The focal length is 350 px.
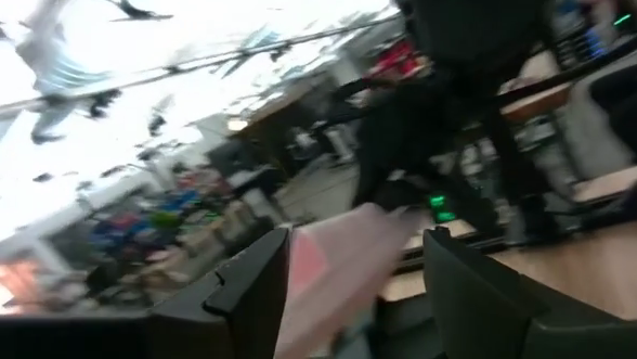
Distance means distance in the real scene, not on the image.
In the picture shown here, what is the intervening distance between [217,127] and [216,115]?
166 millimetres

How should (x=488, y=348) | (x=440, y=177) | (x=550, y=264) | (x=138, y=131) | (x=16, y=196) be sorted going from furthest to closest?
(x=138, y=131) > (x=16, y=196) > (x=550, y=264) > (x=440, y=177) > (x=488, y=348)

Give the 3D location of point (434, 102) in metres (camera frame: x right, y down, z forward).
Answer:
(0.088, -0.058, 0.263)

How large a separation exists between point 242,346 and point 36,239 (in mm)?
4773

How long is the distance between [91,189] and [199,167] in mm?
1215

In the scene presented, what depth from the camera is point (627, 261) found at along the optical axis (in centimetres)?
51.7

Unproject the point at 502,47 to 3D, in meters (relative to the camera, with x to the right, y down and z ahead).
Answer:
(0.109, -0.079, 0.205)

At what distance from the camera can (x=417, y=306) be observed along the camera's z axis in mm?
591

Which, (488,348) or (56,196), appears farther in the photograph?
(56,196)

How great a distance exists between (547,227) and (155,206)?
432.1 centimetres

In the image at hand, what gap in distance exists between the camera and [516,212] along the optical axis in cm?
74.4

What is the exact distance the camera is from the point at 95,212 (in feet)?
13.155

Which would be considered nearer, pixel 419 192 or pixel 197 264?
pixel 419 192

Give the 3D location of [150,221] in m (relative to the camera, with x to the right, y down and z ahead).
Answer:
(-1.970, 0.496, 4.149)

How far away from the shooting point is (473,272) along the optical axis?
0.074 metres

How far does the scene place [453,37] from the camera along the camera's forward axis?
0.208m

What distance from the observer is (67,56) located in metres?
3.232

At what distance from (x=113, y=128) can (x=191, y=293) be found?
190.16 inches

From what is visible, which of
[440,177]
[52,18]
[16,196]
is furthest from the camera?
[16,196]

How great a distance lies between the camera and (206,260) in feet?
12.636

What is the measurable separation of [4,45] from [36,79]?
1.372 ft

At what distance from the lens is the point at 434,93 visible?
0.262m
